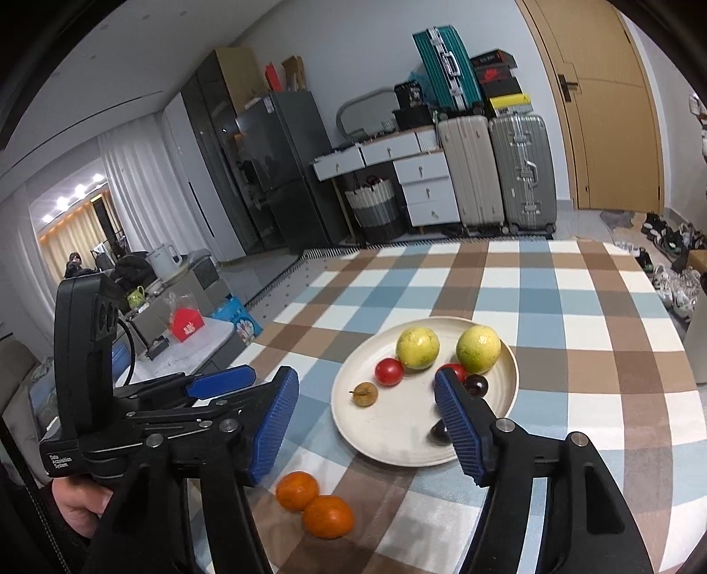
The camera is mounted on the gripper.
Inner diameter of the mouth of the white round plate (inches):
7.3
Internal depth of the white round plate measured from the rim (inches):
0.9
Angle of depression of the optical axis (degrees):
27
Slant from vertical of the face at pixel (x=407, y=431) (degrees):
89
